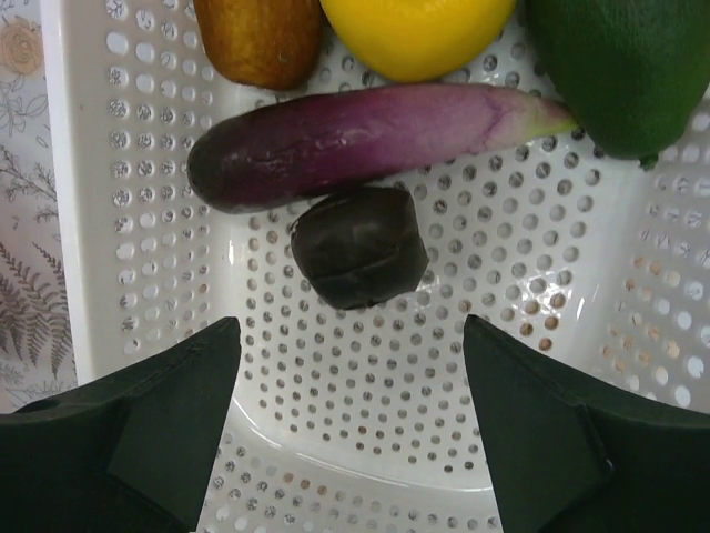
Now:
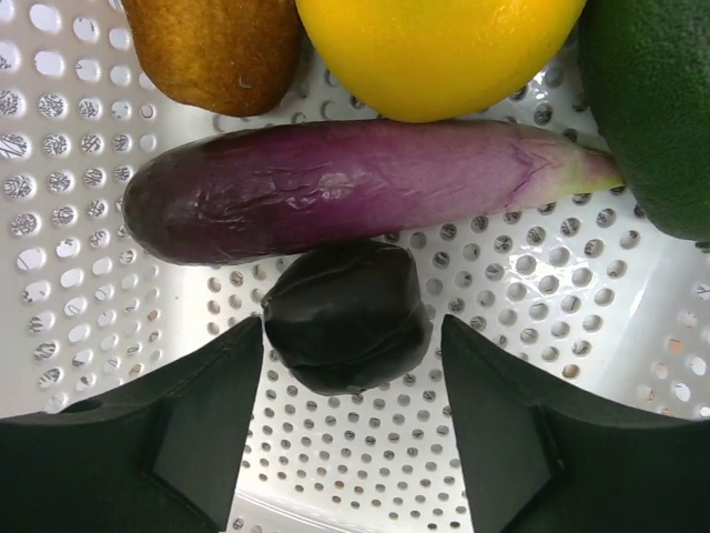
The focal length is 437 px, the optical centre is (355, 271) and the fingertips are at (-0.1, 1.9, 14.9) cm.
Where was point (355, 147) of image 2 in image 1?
[365, 101]
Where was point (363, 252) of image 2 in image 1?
[374, 185]
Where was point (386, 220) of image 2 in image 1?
[390, 157]
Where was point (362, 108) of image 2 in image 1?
[370, 85]
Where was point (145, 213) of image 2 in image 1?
[205, 169]
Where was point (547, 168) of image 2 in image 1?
[513, 112]
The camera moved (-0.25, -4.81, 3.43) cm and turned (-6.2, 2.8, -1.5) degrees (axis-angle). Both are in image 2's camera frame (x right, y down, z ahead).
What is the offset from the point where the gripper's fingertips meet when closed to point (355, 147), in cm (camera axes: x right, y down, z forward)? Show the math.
Same point in image 1: (365, 101)
Lens distortion: small
Without the rotation = (365, 101) rotated by (6.2, -2.8, 1.5) degrees = (349, 44)
Disparity in y = 44 - 147 = -103 px
Pixels from centre = 44 - 271 = -227 px
Depth = (focal length * move down - pixels from centre * move ahead) / disparity = (437 * (-4.81) - (-227) * 3.43) / (-103) = (-2101.97 - (-778.61)) / (-103) = -1323.36 / (-103) = 12.8 cm
Right of the camera = (x - centre x) * depth / focal length = (355 - 355) * 12.8 / 437 = 0.0 cm
Down from the camera = (y - centre y) * depth / focal length = (147 - 271) * 12.8 / 437 = -3.6 cm
Offset = (right, down, depth) - fingertips = (0.0, -3.6, 12.8) - (-0.1, 1.9, 14.9) = (0.1, -5.5, -2.1) cm
Between the fingers? no
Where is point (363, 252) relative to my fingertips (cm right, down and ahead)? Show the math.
Same point in image 1: (374, 185)
Lens distortion: small
Without the rotation = (374, 185) rotated by (6.2, -2.8, 1.5) degrees = (356, 135)
Disparity in y = 135 - 252 = -117 px
Pixels from centre = 135 - 271 = -136 px
Depth = (focal length * move down - pixels from centre * move ahead) / disparity = (437 * (-4.81) - (-136) * 3.43) / (-117) = (-2101.97 - (-466.48)) / (-117) = -1635.49 / (-117) = 14.0 cm
Right of the camera = (x - centre x) * depth / focal length = (363 - 355) * 14.0 / 437 = 0.3 cm
Down from the camera = (y - centre y) * depth / focal length = (252 - 271) * 14.0 / 437 = -0.6 cm
Offset = (right, down, depth) - fingertips = (0.3, -0.6, 14.0) - (-0.1, 1.9, 14.9) = (0.4, -2.5, -0.9) cm
Between the fingers? no
